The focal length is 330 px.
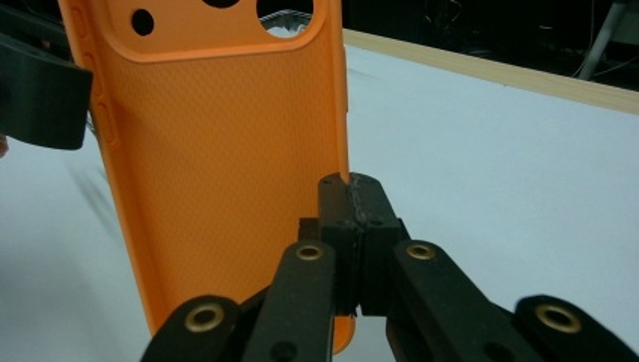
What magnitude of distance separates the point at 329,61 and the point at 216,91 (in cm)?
3.8

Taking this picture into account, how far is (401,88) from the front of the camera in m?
0.374

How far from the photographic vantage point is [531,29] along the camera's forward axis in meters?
1.466

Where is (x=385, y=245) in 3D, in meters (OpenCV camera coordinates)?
(0.016, 0.015, 0.077)

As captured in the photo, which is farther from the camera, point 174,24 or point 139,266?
point 139,266

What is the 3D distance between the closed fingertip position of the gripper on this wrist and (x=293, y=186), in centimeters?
2.4

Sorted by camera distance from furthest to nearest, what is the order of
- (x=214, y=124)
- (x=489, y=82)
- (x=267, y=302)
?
(x=489, y=82), (x=214, y=124), (x=267, y=302)

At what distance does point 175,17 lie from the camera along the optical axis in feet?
0.337

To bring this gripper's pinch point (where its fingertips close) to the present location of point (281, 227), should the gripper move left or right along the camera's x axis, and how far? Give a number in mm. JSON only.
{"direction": "left", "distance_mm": 24}

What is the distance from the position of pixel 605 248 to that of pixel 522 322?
20.6 cm

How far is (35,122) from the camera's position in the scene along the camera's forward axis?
88mm

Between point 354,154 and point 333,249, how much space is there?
0.749 ft

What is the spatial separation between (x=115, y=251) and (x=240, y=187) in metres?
0.176

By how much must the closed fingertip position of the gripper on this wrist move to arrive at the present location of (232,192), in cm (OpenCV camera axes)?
(-4.2, -0.4, 1.3)

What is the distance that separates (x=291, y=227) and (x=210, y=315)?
7.4 cm

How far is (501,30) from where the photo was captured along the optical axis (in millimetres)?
1600

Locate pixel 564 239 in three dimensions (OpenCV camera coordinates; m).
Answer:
(0.159, 0.037, 0.210)

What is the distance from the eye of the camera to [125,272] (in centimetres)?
22.7

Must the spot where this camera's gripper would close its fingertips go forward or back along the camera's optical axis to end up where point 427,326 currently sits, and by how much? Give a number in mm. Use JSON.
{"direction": "back", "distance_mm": 57}

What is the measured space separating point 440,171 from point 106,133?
0.762 feet

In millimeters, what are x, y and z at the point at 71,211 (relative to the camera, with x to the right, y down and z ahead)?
(-212, 26, 279)

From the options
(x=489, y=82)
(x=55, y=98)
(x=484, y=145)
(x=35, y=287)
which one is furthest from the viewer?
(x=489, y=82)

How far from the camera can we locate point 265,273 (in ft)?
0.470

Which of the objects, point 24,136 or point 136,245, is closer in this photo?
point 24,136

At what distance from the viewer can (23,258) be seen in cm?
24.6

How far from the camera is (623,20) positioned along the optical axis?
1178 millimetres

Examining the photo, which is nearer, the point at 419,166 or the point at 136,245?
the point at 136,245
